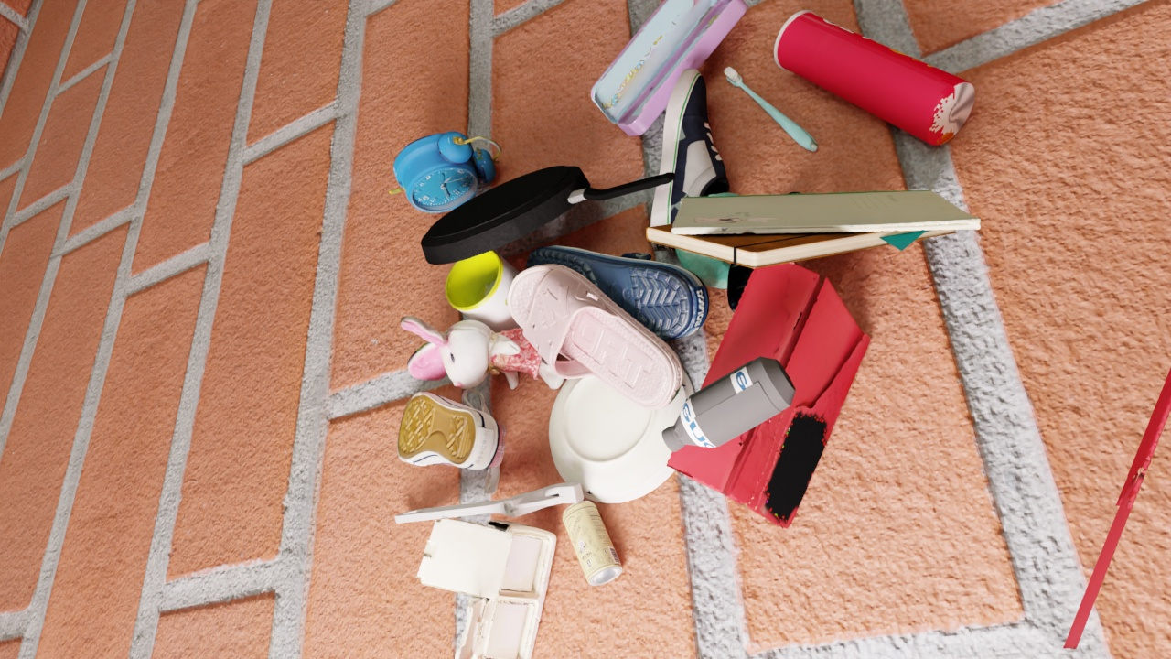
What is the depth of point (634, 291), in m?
0.900
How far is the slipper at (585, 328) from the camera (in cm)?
89.0
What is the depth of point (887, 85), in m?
0.871
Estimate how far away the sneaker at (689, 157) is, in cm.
97.9
